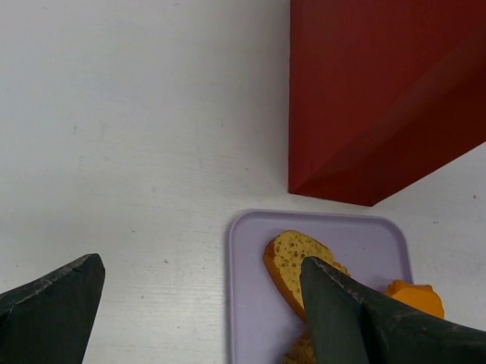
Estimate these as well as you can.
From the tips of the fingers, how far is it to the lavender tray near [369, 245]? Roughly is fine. 34 cm.
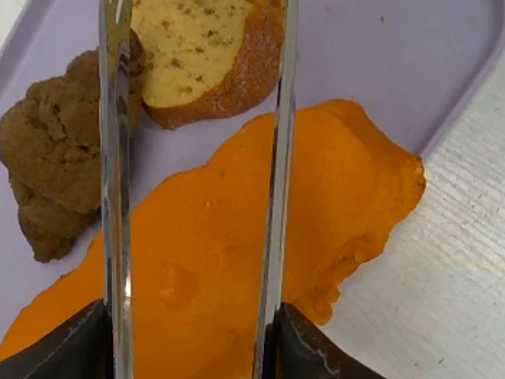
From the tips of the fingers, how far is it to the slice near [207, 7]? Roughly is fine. 17 cm.
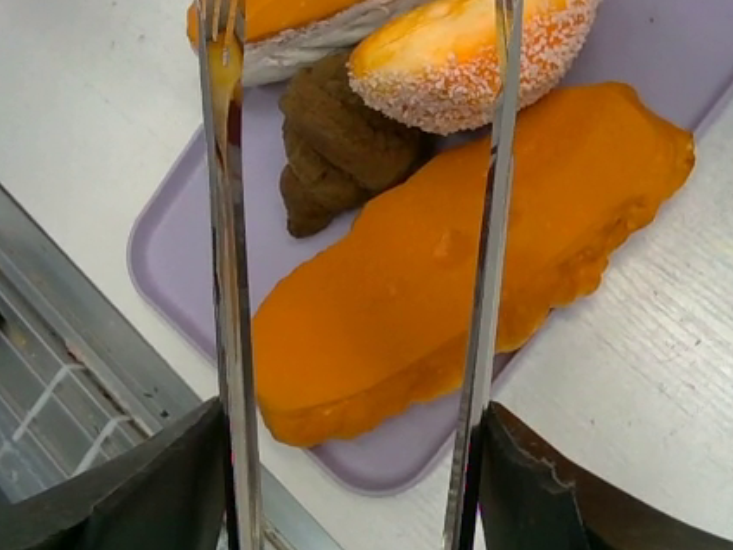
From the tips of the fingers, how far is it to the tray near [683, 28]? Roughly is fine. 27 cm.
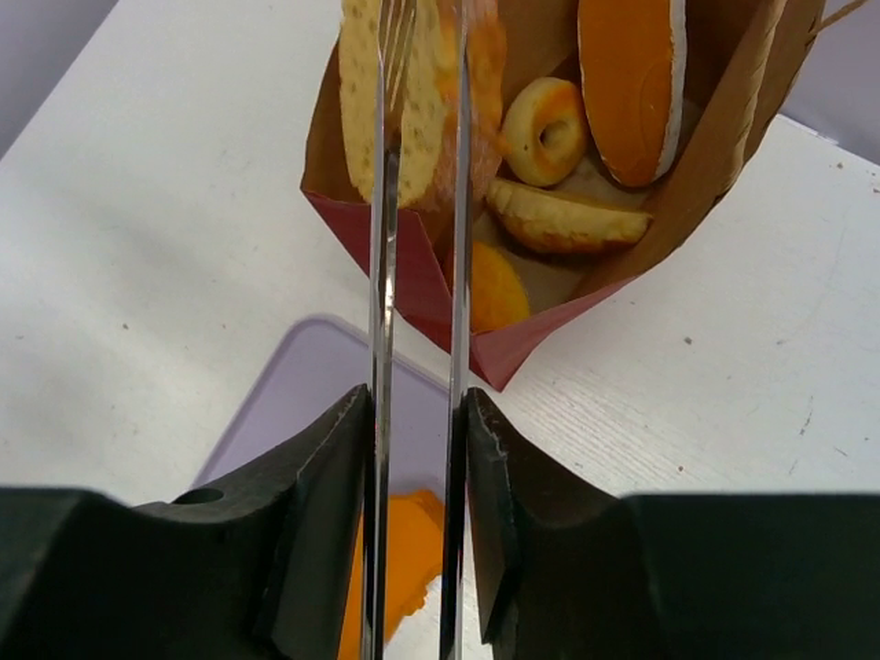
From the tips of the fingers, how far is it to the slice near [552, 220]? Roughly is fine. 30 cm.
